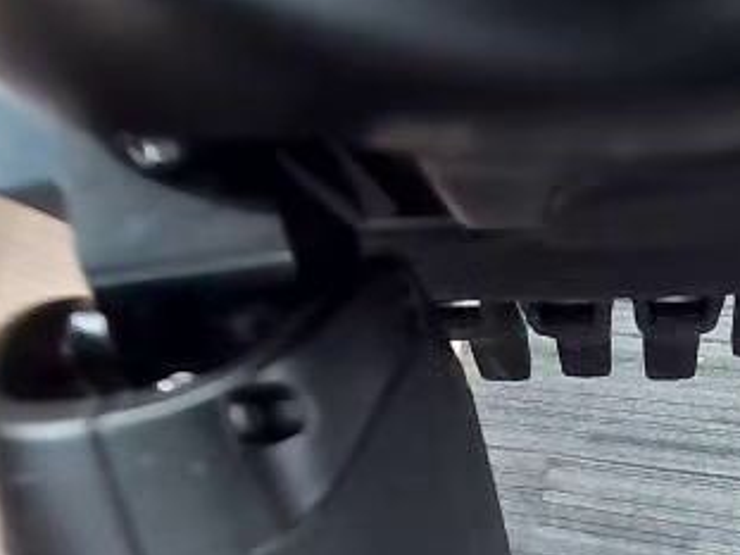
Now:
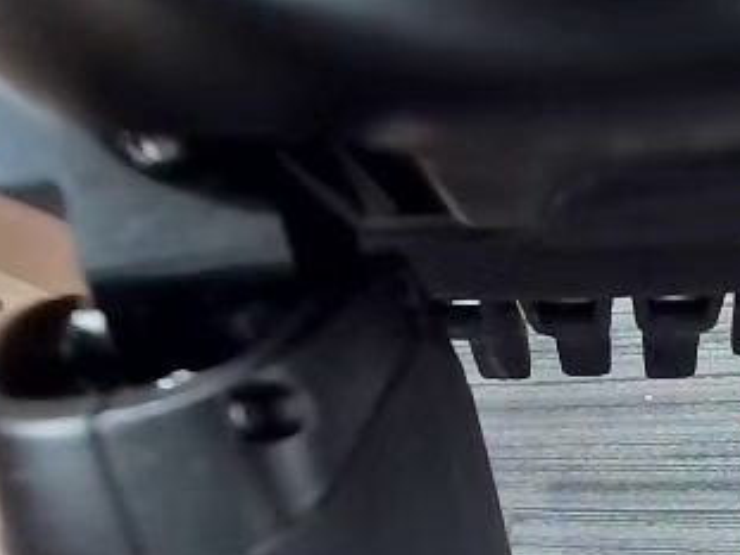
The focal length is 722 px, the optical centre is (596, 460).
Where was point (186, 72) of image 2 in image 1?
on the gripper
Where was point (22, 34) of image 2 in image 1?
on the gripper
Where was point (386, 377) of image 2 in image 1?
on the gripper
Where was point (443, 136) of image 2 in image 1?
on the gripper
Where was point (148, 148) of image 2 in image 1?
on the gripper
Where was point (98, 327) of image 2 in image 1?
on the gripper
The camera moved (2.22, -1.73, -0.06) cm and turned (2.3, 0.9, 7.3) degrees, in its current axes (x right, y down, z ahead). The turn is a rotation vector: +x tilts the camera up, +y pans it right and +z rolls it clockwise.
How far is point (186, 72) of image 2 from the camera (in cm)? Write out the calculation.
Same point in image 1: it moves with the camera, so can't triangulate
Depth by eye ~ 4.4 cm
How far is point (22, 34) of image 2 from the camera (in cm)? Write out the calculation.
Same point in image 1: it moves with the camera, so can't triangulate
Depth by eye ~ 4.3 cm
